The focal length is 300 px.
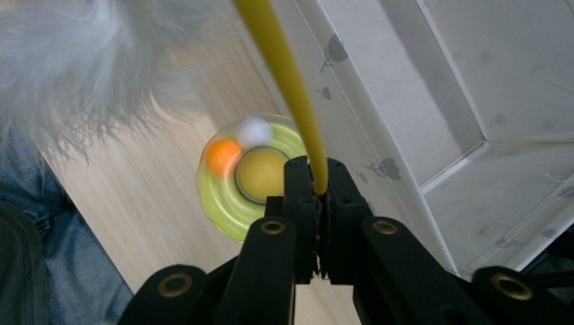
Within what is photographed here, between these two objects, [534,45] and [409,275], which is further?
[534,45]

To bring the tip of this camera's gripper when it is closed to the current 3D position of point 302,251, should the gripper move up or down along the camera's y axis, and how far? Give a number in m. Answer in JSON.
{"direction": "down", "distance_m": 0.019}

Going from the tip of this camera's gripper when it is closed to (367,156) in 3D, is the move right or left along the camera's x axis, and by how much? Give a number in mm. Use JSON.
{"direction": "right", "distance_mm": 57}

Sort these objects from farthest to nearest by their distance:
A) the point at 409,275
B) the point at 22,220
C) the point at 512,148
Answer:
1. the point at 512,148
2. the point at 22,220
3. the point at 409,275

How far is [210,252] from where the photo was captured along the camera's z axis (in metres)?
0.364

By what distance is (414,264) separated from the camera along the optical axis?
0.199 feet

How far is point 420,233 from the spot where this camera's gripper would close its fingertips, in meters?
0.155

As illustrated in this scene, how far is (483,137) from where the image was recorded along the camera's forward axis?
1.481 feet

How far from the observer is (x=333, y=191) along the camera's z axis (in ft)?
0.287

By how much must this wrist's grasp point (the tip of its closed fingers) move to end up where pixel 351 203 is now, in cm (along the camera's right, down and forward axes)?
(0.9, 0.5, -3.1)

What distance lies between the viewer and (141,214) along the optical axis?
1.140ft

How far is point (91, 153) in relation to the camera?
13.31 inches

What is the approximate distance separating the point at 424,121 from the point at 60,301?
1.718ft

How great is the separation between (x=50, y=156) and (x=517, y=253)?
473 millimetres

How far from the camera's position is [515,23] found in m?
0.351

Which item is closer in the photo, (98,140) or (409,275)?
(409,275)

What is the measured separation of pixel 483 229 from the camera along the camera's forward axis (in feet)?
0.948

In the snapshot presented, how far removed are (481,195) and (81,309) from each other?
0.488 metres

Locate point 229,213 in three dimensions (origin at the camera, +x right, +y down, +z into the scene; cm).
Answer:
(-3.3, 3.0, 17.1)

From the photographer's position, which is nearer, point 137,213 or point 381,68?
point 137,213

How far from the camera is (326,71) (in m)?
0.226

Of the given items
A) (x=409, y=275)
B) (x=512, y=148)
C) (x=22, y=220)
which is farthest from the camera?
(x=512, y=148)

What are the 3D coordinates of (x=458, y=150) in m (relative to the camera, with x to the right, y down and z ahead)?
(0.259, -0.017, 0.442)

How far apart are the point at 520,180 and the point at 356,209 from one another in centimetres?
34.6

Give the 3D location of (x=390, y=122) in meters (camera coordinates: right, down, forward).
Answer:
(0.148, -0.056, 0.418)

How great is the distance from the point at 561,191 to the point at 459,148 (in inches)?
6.79
